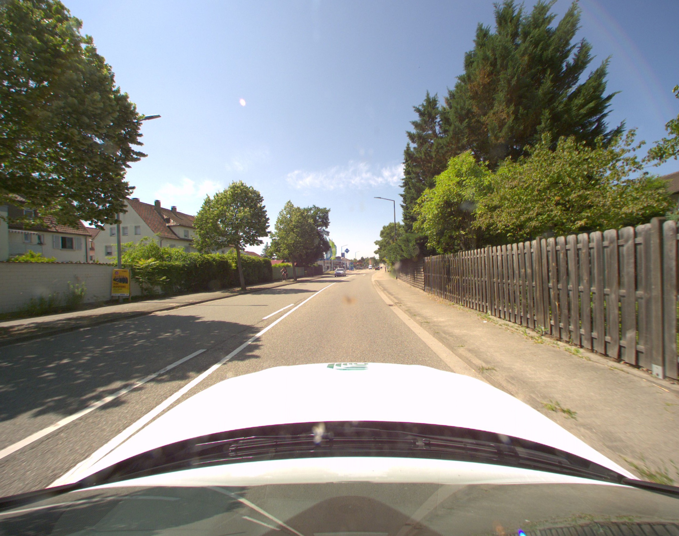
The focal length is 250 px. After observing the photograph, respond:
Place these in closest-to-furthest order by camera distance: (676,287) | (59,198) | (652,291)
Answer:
1. (676,287)
2. (652,291)
3. (59,198)

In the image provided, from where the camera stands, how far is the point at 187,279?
54.7ft

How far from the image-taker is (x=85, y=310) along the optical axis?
9163mm

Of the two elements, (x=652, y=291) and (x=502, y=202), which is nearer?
(x=652, y=291)

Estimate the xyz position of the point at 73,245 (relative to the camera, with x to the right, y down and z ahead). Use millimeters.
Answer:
(-29938, -2287, 28125)

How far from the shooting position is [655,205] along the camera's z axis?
461cm

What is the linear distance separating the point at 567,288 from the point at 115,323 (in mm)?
10630

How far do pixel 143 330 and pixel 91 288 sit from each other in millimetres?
8223

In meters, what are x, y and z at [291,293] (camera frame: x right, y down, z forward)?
(-3.05, 1.57, 14.78)

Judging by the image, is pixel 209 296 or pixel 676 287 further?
pixel 209 296

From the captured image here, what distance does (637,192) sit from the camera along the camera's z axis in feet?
18.0

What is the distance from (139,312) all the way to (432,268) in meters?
11.9

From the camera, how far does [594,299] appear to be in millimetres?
4040

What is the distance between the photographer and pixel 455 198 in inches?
346

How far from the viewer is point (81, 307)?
401 inches

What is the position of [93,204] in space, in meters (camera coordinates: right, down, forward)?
(-7.60, -1.85, 7.69)

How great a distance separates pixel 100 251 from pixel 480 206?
165ft

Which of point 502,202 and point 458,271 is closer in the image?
point 502,202

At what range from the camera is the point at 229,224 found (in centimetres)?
1617

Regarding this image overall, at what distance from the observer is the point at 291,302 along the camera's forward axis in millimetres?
10808

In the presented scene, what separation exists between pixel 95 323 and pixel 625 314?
445 inches

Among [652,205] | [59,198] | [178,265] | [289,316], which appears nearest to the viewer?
[652,205]

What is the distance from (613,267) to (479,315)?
3.46m
